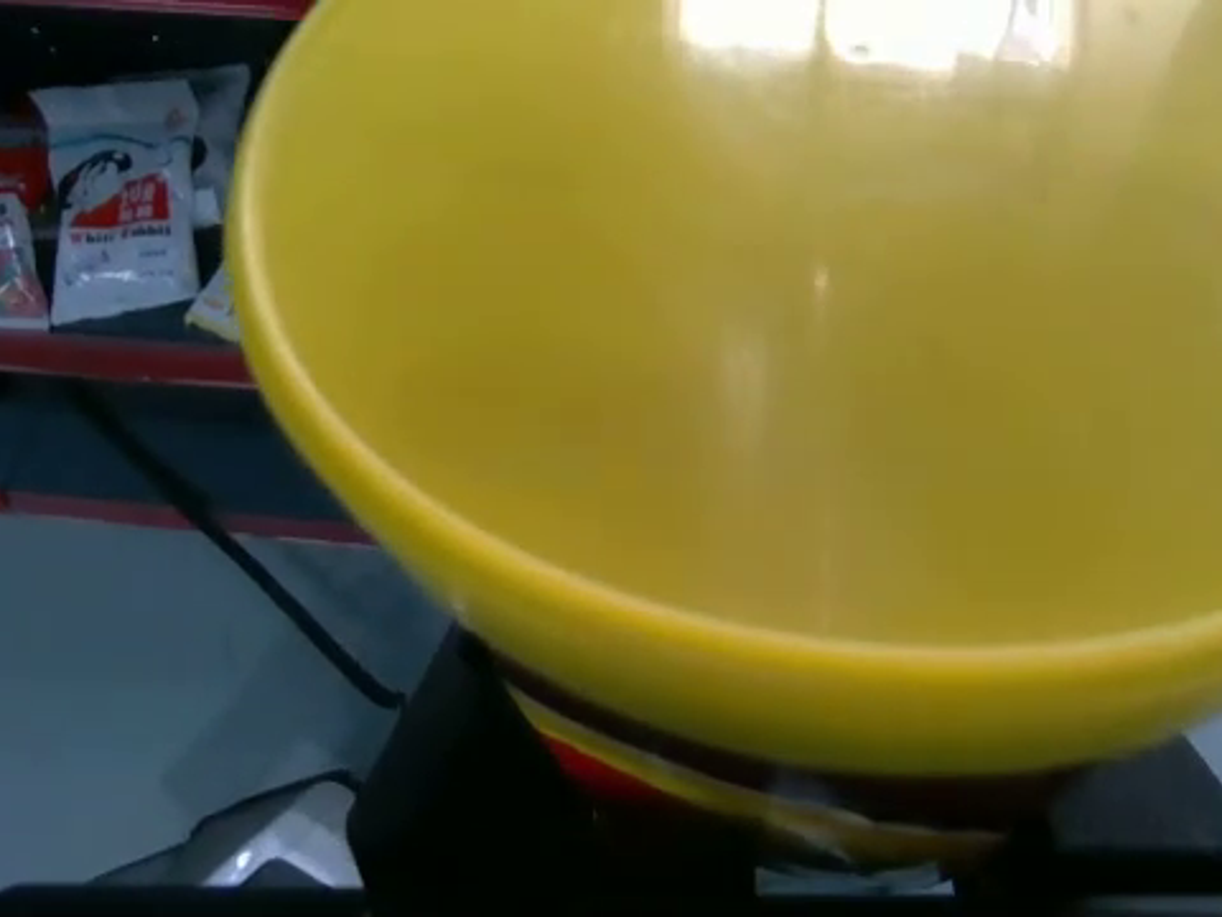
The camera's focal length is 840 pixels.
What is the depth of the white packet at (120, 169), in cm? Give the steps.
Physical span ≈ 21.2 cm
Edges: (113, 86), (133, 309)
Apparent span = √((133 − 113)² + (309 − 86)²) = 224 px
Distance = focal length × physical span / apparent span = 840 × 21.2 / 224 = 79.5 cm
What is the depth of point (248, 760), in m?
1.092
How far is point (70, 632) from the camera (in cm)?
115.1
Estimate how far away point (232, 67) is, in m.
0.814
